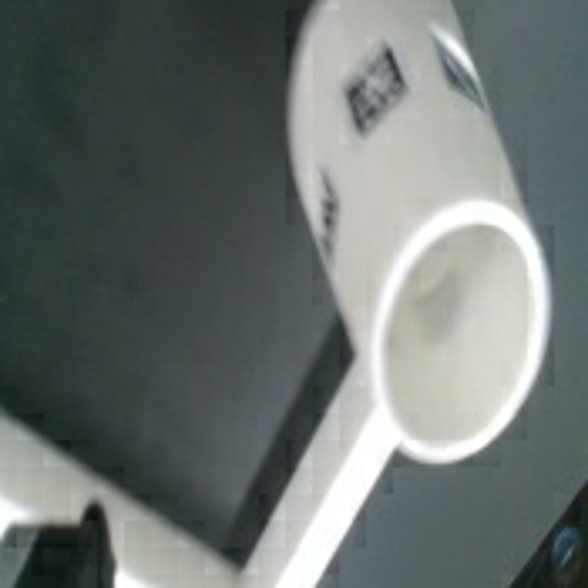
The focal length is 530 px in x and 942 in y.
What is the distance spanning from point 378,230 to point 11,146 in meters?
0.167

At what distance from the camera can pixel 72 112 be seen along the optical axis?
23.9cm

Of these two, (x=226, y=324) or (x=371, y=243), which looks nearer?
(x=371, y=243)

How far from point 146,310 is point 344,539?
6.14 inches

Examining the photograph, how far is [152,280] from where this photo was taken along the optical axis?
271 mm

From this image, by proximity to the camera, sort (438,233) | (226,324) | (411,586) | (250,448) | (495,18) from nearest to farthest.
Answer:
(438,233)
(495,18)
(226,324)
(250,448)
(411,586)

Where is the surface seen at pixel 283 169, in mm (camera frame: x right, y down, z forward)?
(-5, -34, 259)

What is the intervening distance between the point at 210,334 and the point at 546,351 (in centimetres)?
20.0

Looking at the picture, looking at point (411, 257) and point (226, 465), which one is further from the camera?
point (226, 465)

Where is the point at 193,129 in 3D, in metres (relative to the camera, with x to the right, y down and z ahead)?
(-0.047, -0.043, 0.247)

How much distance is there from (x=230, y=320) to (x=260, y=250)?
2.9 centimetres

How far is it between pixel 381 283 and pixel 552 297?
0.589 ft

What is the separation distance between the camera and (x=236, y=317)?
284 mm

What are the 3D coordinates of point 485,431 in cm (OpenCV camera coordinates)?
(7.1, 2.9, 19.4)

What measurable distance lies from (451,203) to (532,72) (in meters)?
0.124

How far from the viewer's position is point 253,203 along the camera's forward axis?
26.3 centimetres

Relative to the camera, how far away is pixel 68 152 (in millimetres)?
245

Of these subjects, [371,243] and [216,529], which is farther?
[216,529]

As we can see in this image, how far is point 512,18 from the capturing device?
0.247 m

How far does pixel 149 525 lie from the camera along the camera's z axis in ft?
1.037

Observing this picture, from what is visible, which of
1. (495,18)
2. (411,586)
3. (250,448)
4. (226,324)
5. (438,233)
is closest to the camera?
(438,233)

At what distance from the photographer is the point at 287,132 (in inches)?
9.95

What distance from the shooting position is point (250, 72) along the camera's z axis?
241mm
